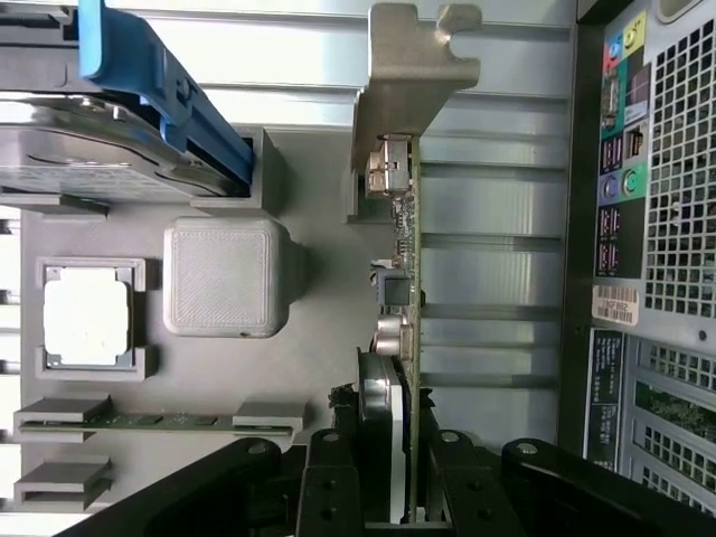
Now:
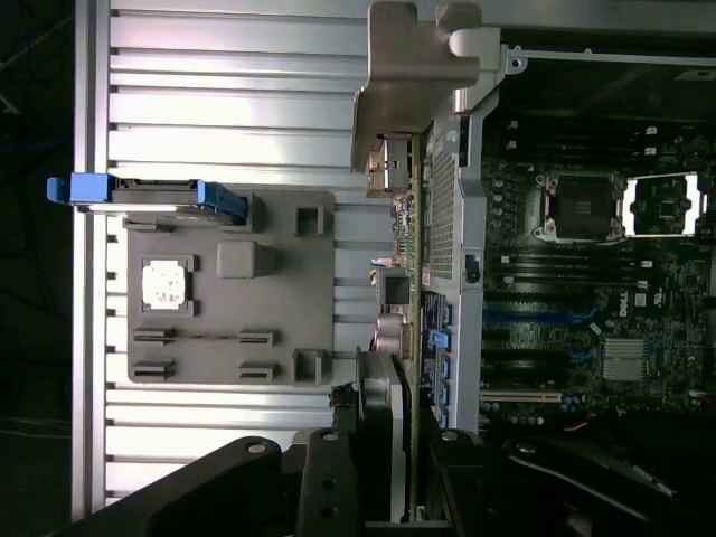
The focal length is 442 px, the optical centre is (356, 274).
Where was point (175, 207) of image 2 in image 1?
[25, 105]
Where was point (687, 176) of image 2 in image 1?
out of view
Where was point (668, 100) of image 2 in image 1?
out of view
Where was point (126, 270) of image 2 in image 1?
[20, 287]
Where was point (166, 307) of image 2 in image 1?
[91, 360]
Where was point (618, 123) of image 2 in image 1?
out of view
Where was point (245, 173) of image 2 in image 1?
[249, 104]
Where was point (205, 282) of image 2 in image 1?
[170, 311]
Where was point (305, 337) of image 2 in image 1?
hidden
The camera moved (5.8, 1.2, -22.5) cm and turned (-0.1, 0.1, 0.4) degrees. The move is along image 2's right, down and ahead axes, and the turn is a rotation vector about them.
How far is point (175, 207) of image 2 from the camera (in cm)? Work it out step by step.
In image 1: (25, 105)
Lens distortion: small
Corrected for the turn = (25, 105) rotated by (0.1, -0.1, -0.4) degrees = (22, 106)
Parallax in x = 22 − 175 = -153 px
Pixels from centre = 22 − 356 = -334 px
Depth = (focal length × move right − pixels from centre × move ahead) / parallax = (442 × 5.8 − (-334) × (-22.5)) / (-153) = (2563.6 − 7515) / (-153) = -4951.4 / (-153) = 32.4 cm
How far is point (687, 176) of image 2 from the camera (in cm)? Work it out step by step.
In image 1: out of view, so can't triangulate
Depth ≈ 41.3 cm
